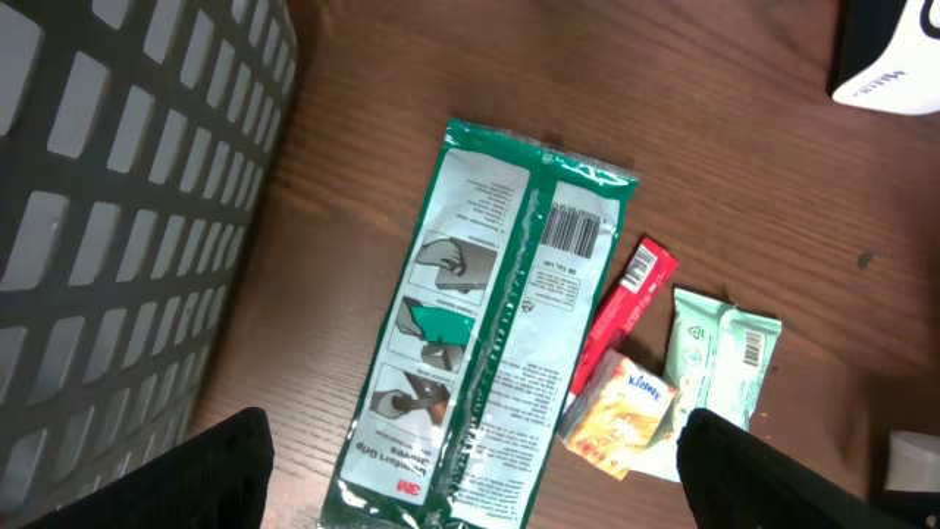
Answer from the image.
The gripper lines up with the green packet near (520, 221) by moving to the right.
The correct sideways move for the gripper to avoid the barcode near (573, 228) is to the left.
